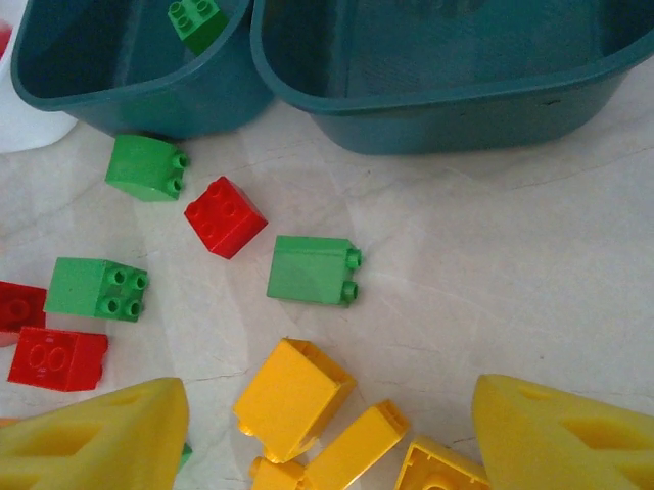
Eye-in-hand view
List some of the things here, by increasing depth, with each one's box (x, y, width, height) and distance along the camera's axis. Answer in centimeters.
- yellow toy block: [303, 400, 107, 90], 14.9 cm
- yellow toy block: [394, 436, 95, 54], 15.5 cm
- yellow toy block: [234, 339, 122, 123], 16.2 cm
- green toy block: [267, 236, 96, 70], 19.4 cm
- red toy block: [185, 177, 83, 82], 21.2 cm
- green toy block: [44, 257, 104, 65], 21.7 cm
- red toy block: [8, 327, 100, 65], 22.0 cm
- teal plastic bin: [251, 0, 403, 154], 22.4 cm
- green toy block: [105, 135, 84, 66], 23.6 cm
- green toy block: [168, 0, 61, 55], 25.7 cm
- teal plastic bin: [12, 0, 261, 139], 29.4 cm

